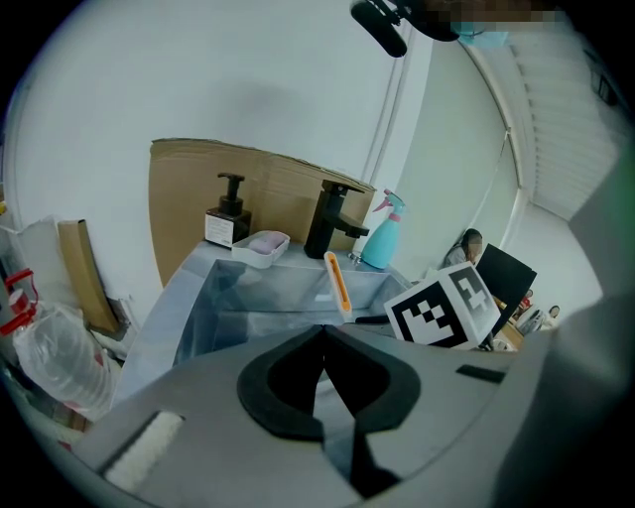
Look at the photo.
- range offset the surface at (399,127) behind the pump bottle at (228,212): 10 cm
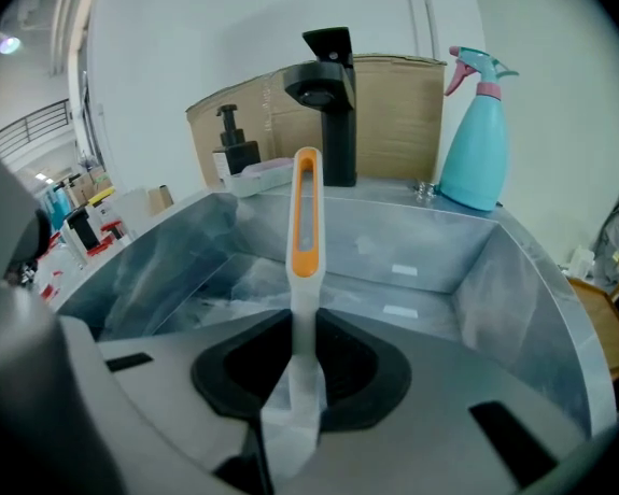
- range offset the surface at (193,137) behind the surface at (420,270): 16 cm
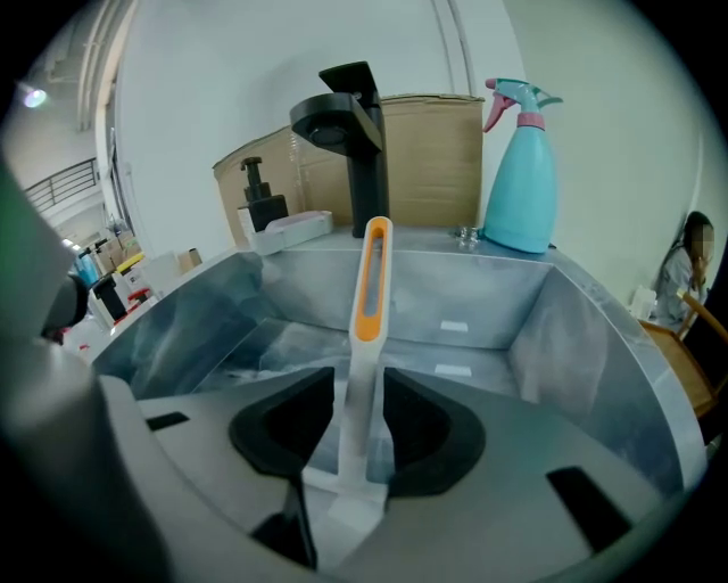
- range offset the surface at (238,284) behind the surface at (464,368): 6 cm
